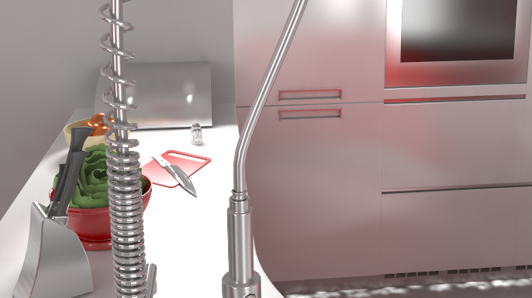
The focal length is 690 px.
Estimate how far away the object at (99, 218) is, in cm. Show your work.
Endpoints: (68, 225), (151, 187)
True size ≈ 21.0 cm
Apparent size = √((151 − 68)² + (225 − 187)²) = 91 px
Depth = focal length × true size / apparent size = 690 × 21.0 / 91 = 159.2 cm
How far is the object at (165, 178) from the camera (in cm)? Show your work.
Endpoints: (141, 171), (210, 158)
True size ≈ 20.4 cm
Apparent size = √((210 − 141)² + (171 − 158)²) = 70 px
Depth = focal length × true size / apparent size = 690 × 20.4 / 70 = 201.1 cm
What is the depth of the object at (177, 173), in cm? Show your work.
Endpoints: (151, 153), (196, 196)
True size ≈ 17.7 cm
Apparent size = √((196 − 151)² + (196 − 153)²) = 62 px
Depth = focal length × true size / apparent size = 690 × 17.7 / 62 = 197.0 cm
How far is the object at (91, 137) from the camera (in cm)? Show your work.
Endpoints: (63, 129), (102, 117)
True size ≈ 13.0 cm
Apparent size = √((102 − 63)² + (129 − 117)²) = 41 px
Depth = focal length × true size / apparent size = 690 × 13.0 / 41 = 218.8 cm
